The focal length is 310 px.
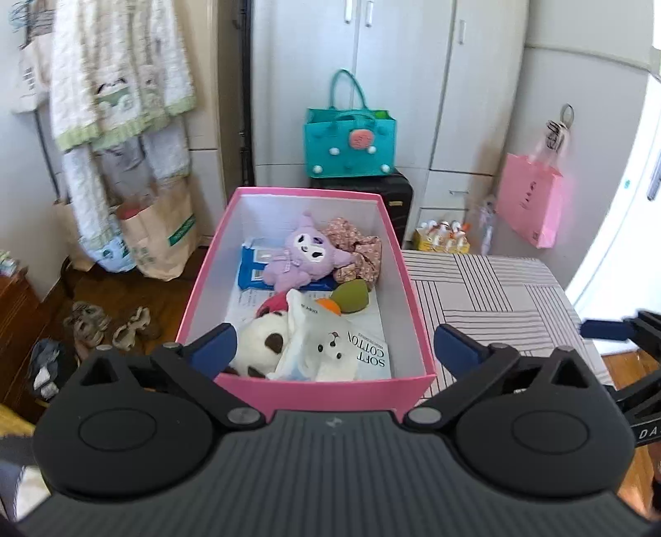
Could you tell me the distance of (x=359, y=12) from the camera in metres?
0.799

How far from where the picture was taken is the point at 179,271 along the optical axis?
3.573 feet

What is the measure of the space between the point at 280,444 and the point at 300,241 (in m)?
0.367

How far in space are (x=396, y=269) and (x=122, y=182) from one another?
1.417 meters

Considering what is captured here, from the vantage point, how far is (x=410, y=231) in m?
1.402

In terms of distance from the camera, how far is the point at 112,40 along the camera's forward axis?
52.2 cm

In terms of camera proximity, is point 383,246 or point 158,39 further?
point 158,39

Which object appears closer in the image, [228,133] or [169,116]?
[169,116]

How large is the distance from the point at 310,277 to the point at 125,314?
3.548ft

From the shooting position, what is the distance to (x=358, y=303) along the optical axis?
382 millimetres

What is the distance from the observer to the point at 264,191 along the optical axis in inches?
16.43

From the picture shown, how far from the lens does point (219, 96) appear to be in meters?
1.051

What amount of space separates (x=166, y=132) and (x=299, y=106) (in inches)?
20.42

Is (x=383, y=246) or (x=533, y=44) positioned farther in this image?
(x=533, y=44)

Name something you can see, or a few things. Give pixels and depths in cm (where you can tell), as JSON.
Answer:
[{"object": "pink bag", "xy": [531, 198], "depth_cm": 91.0}, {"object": "black suitcase", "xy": [397, 198], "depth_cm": 102.9}, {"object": "teal tote", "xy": [349, 143], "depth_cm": 92.4}, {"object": "rack", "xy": [43, 141]}, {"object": "wooden floor", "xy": [174, 289], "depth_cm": 124.4}]

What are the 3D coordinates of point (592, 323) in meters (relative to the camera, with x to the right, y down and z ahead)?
(0.222, 0.059, 0.189)

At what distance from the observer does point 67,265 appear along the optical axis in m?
1.063

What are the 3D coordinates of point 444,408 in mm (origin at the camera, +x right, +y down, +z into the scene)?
(26, 35, 61)
